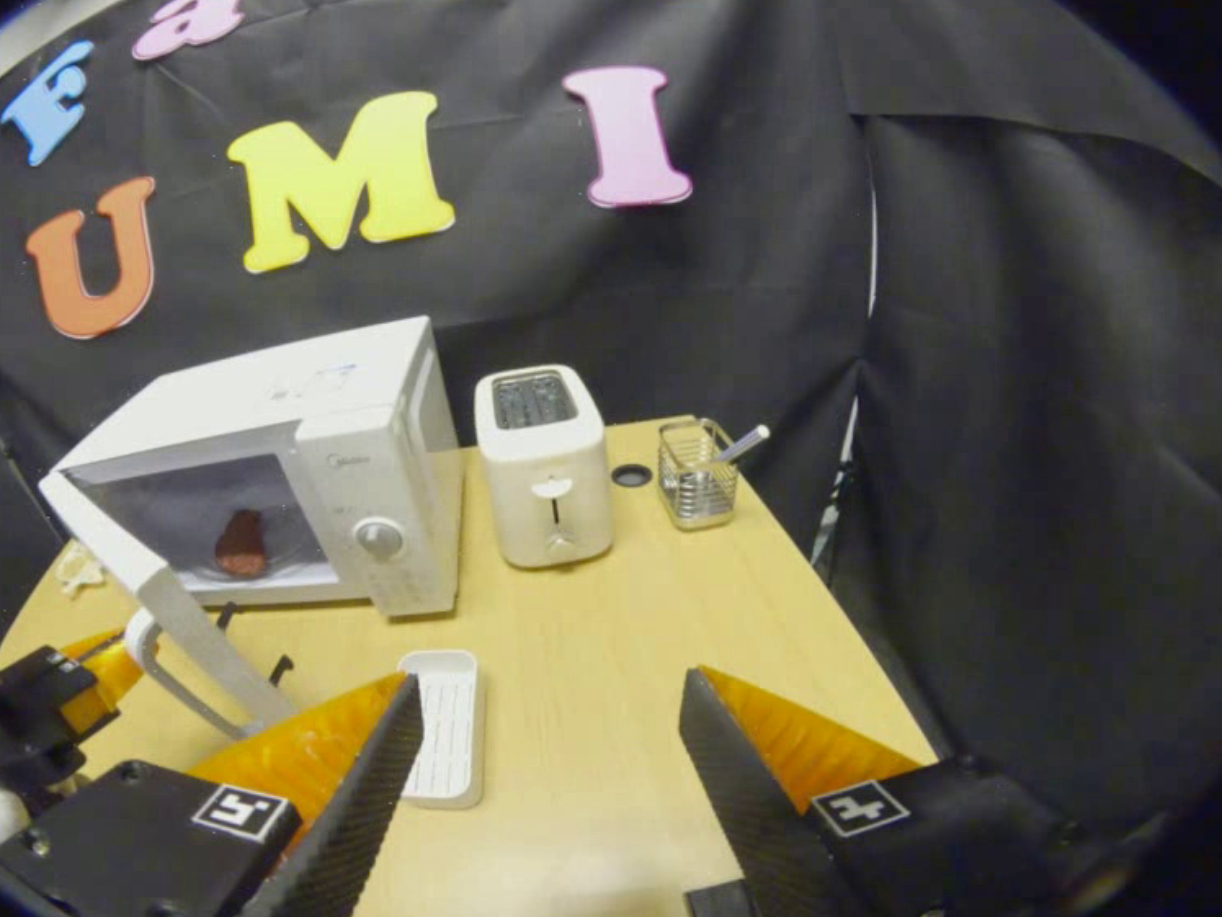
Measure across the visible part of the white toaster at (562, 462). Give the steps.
True span ~ 12.3 cm
Edges: (484, 476), (607, 455)
Span in pixels = sqrt((607 - 484)**2 + (476 - 455)**2) = 125 px
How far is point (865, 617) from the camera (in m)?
0.97
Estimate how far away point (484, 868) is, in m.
0.28
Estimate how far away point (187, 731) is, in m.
0.39
